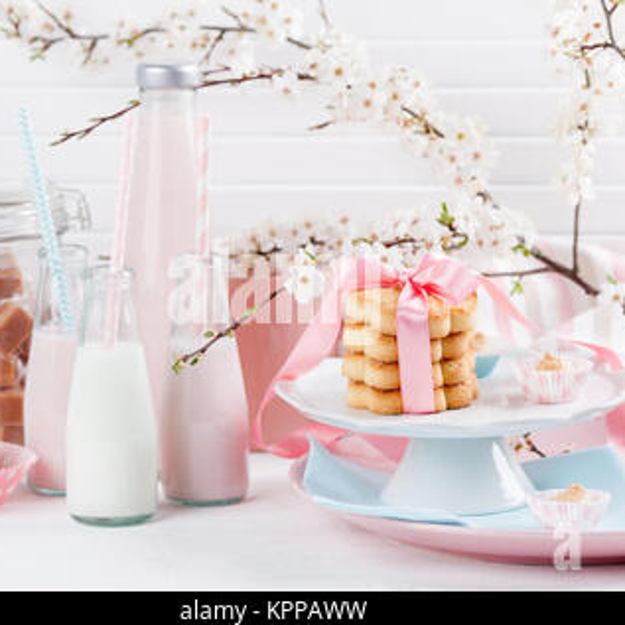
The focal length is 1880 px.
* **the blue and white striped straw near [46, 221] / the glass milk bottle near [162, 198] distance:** 3.2 inches
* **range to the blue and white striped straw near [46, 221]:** 42.9 inches
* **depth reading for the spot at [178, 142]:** 44.7 inches
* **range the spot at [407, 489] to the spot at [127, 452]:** 6.2 inches
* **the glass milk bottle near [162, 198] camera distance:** 44.6 inches
